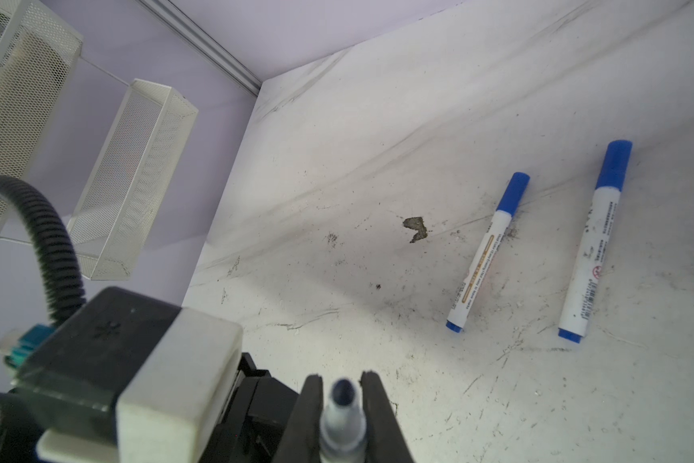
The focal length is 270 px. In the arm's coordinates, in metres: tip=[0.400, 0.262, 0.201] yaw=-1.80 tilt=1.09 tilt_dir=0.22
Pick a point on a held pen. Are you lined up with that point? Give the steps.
Held pen: pixel (342, 431)
Spot straight below the gripper: (336, 387)
Error right in the image ~ 0.018 m
Error up in the image ~ -0.008 m
Image right, in the arm's axes = (cos(yaw), sin(yaw)) = (cos(-1.80), sin(-1.80)) = (-0.227, -0.974)
Image up, in the arm's axes = (-sin(yaw), cos(yaw)) = (0.974, -0.227)
Move = error right * image right + error up * image up = 0.018 * (-0.227, -0.974) + (-0.008) * (0.974, -0.227) = (-0.012, -0.016) m
Target = tip + move = (0.400, 0.262) + (-0.012, -0.016) = (0.388, 0.246) m
Length of the move = sqrt((-0.012)**2 + (-0.016)**2) = 0.02000 m
Lined up (within 0.02 m)? 0.02000 >= 0.02, so no
